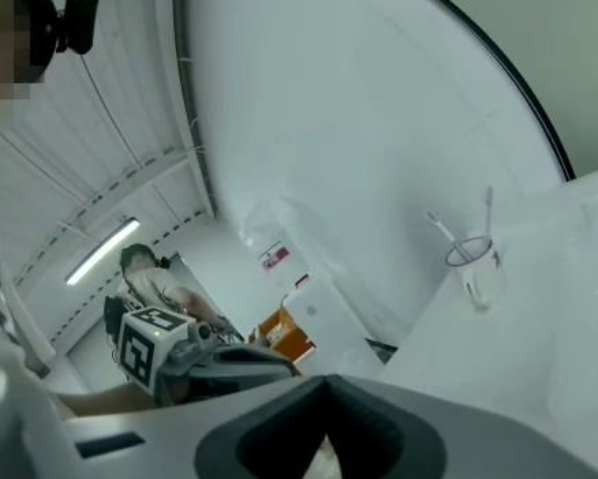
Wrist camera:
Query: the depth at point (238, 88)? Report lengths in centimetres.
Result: 104.6 centimeters.
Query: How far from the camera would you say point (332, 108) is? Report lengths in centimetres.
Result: 65.9 centimeters.
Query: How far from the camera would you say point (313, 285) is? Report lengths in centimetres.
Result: 119.9 centimeters.
